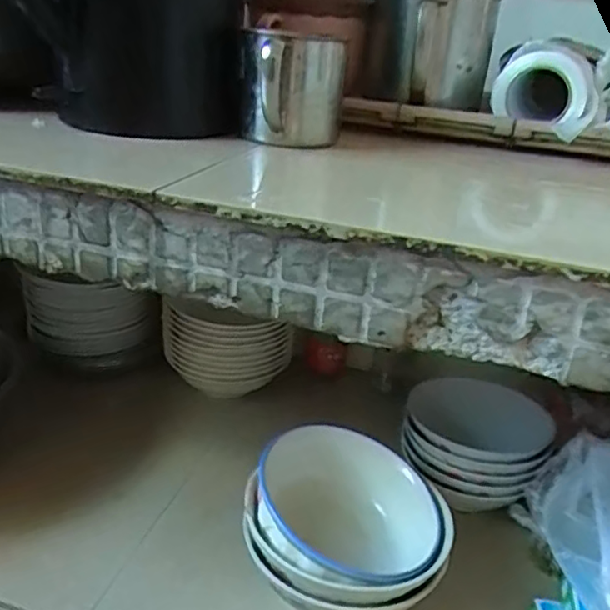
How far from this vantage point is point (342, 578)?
46.2cm

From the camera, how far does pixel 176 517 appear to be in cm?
64.2

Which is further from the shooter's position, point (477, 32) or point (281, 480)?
point (477, 32)

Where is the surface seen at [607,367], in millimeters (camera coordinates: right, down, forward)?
(158, 32, 324)

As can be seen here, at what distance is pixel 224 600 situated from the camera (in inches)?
21.77

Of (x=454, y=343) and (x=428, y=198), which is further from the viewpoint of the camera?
(x=428, y=198)

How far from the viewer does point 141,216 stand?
37.6 cm

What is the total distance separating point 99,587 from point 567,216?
23.29 inches

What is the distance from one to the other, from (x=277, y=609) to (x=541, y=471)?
0.291 metres

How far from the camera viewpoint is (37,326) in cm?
80.8

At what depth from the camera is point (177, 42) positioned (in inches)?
20.74

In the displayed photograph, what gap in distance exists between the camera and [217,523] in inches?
24.86

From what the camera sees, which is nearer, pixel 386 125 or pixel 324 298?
pixel 324 298

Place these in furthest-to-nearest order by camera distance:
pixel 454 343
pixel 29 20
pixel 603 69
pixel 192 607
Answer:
pixel 603 69, pixel 192 607, pixel 29 20, pixel 454 343

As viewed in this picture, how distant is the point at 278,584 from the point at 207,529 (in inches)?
6.36

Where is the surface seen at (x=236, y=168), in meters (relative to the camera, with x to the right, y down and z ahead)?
(-0.057, -0.113, 0.518)

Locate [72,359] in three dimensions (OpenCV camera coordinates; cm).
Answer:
(-30.8, 7.2, 82.4)

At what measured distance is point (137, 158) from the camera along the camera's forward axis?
50.0 cm

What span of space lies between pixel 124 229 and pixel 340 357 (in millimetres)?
556

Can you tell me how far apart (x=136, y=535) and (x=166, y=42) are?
1.518 feet

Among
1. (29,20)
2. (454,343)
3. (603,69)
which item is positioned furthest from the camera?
(603,69)

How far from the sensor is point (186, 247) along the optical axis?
376mm

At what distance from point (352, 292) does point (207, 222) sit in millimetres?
94
